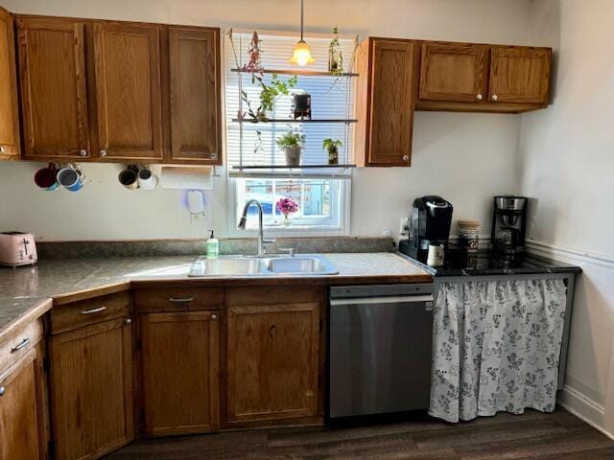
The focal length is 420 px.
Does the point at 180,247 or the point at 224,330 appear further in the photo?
the point at 180,247

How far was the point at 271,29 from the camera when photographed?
268 centimetres

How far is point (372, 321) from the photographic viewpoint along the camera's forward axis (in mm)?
2283

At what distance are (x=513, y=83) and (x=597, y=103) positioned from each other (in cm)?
48

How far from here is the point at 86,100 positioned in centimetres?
225

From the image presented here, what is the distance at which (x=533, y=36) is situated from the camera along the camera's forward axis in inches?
113

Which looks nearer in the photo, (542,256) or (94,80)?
(94,80)

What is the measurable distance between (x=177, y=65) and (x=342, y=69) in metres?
1.01

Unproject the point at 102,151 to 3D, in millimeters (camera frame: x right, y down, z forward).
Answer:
(-1106, -422, 2281)

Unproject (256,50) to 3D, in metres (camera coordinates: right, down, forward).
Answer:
(-0.31, -1.10, 2.59)

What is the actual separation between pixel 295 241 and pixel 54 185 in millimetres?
1493

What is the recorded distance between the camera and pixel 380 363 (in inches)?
91.7

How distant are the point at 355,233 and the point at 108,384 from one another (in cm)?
173

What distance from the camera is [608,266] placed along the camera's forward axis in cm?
231

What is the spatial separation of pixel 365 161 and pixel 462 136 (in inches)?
34.2

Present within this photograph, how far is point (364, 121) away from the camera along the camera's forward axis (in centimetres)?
259

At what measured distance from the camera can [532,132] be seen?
9.55ft

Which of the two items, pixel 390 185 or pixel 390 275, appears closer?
pixel 390 275

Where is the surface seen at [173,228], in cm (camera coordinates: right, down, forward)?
(-87, -1, 273)

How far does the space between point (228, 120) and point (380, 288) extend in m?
1.41

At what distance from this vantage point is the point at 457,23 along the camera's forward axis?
2.86 m
